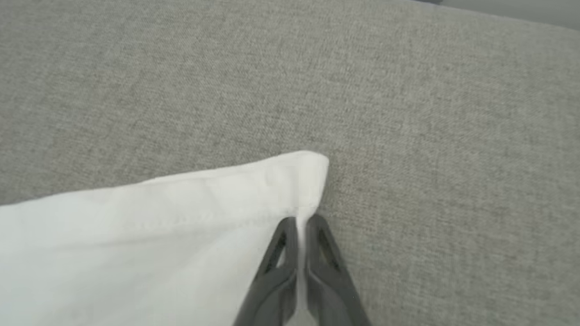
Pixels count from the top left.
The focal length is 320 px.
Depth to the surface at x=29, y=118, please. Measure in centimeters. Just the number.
12.4
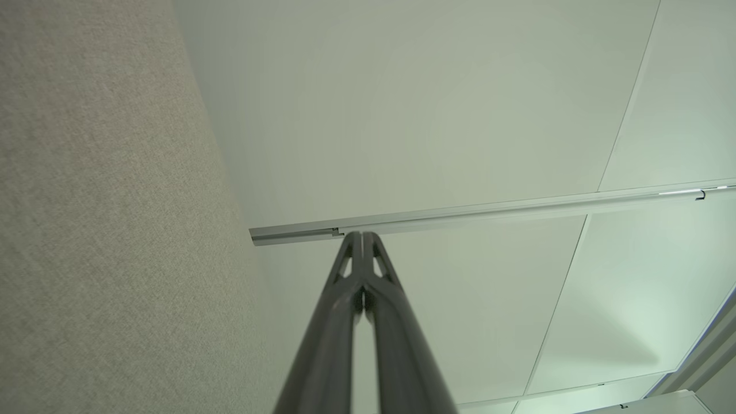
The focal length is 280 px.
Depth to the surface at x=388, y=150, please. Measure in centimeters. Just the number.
66.2
